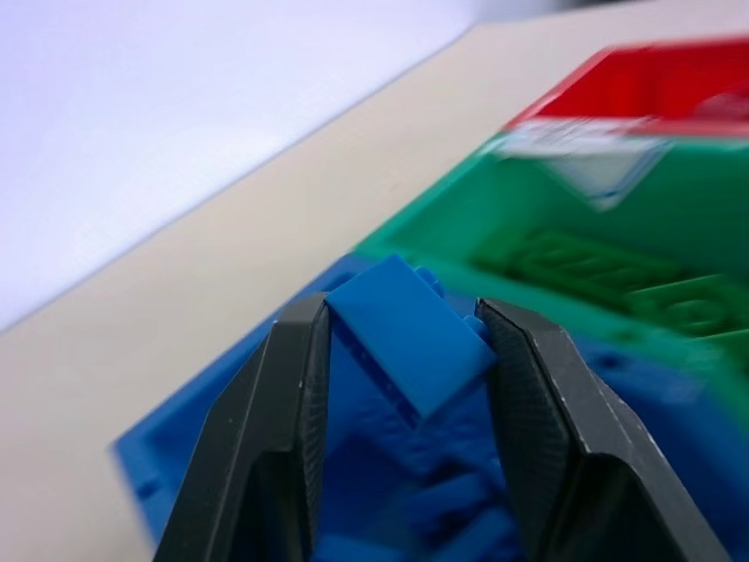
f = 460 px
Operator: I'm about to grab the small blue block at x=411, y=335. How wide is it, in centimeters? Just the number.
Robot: 2.0
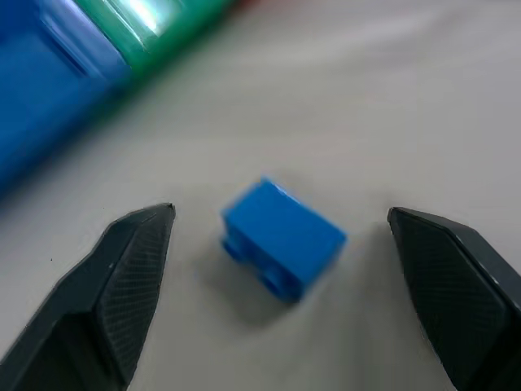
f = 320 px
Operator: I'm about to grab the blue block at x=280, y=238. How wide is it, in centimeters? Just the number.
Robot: 3.5
